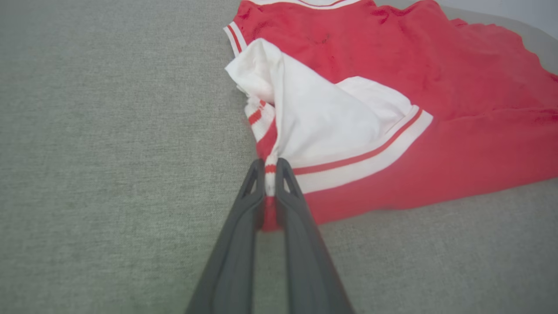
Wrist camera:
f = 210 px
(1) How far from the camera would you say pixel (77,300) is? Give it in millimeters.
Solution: around 104 mm
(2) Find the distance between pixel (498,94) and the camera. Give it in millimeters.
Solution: around 217 mm
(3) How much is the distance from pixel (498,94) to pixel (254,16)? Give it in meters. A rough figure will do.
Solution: around 0.27 m
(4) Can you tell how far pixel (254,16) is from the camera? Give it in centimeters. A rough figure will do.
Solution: around 21 cm
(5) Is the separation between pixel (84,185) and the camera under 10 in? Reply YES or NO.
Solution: YES
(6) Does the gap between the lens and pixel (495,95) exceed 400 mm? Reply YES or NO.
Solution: NO
